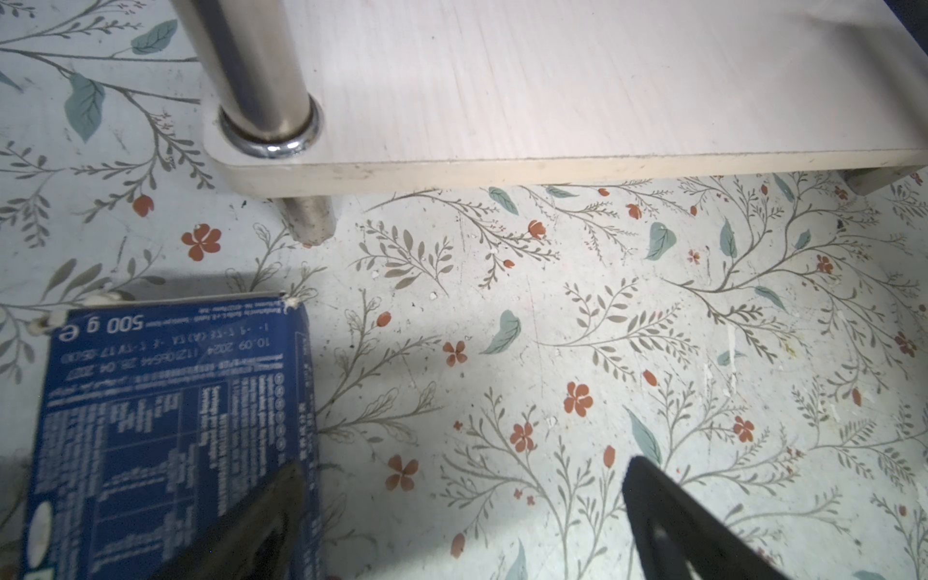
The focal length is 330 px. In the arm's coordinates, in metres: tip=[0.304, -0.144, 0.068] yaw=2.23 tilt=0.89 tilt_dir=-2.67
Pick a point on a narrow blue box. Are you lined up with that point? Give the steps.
Narrow blue box: pixel (166, 417)
Where the gripper would land if lowered straight down: (436, 461)
Gap right in the picture: about -0.089 m
Gap up in the picture: about 0.014 m
Picture right, in the arm's axes = (cos(yaw), sin(yaw)) = (cos(2.23), sin(2.23)) = (-0.612, 0.790)
Picture up, in the arm's axes = (-sin(yaw), cos(yaw)) = (-0.790, -0.612)
Move = gap right * picture right + gap up * picture up = -0.089 * (-0.612, 0.790) + 0.014 * (-0.790, -0.612) = (0.043, -0.079) m
Target = tip + move = (0.304, -0.144) + (0.043, -0.079) = (0.347, -0.223) m
Distance to move = sqrt(0.043^2 + (-0.079)^2) = 0.090 m
Lined up (within 0.02 m)? 0.090 >= 0.02, so no
